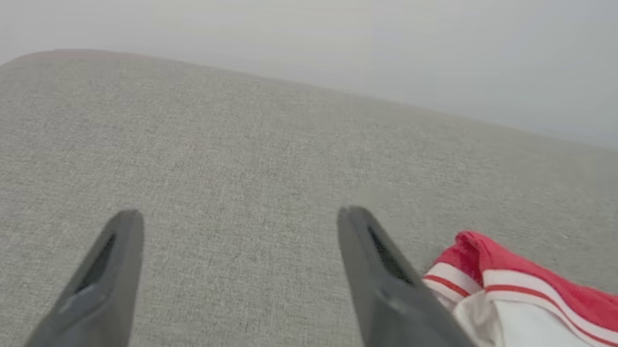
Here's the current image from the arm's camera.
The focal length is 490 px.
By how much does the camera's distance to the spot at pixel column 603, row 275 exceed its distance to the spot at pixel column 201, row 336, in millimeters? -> 59
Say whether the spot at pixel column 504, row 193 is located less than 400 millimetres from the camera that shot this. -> yes
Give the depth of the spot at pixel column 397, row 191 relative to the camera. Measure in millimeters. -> 315
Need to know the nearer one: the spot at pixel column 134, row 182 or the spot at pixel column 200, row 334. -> spot at pixel column 200, row 334
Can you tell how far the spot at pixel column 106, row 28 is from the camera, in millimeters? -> 548
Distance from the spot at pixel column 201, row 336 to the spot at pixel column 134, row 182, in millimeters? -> 115
